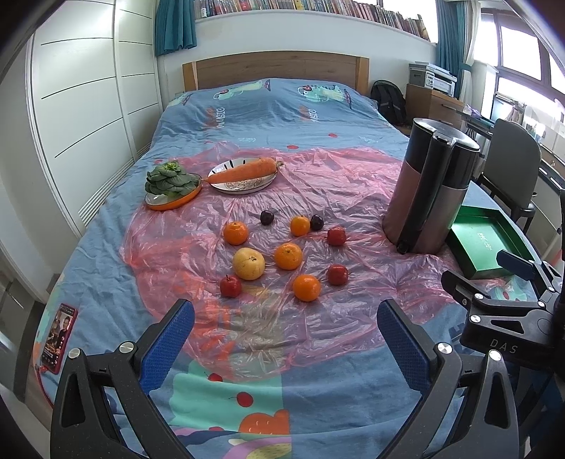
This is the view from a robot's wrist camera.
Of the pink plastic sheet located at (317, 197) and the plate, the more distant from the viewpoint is the plate.
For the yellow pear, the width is 2 inches.
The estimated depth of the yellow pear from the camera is 13 inches.
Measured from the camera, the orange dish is 19 inches away.
